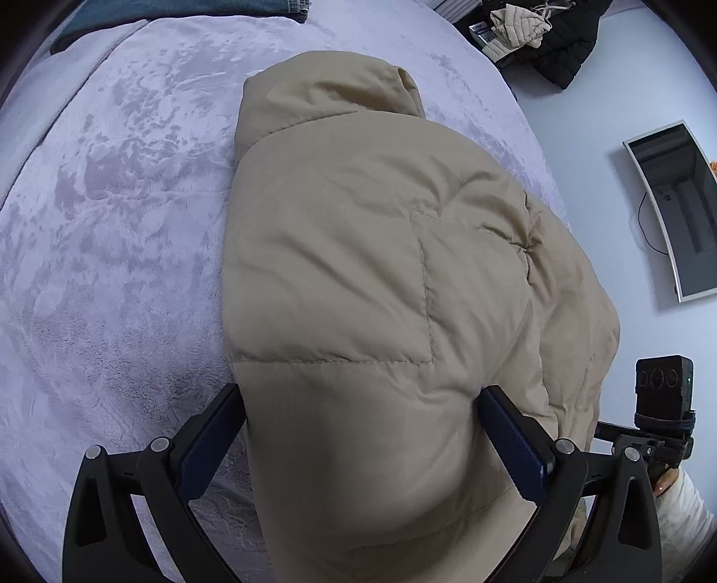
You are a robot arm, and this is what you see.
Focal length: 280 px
[INFO] measured depth of pixel x=563, y=134: 1007mm
[INFO] true distance pixel x=491, y=479 to pixel x=233, y=416: 122mm
[INFO] real distance pixel x=270, y=291 to pixel x=410, y=395: 63mm
[INFO] depth at pixel x=150, y=158: 142mm
[INFO] pixel x=410, y=395 distance from lens: 94mm
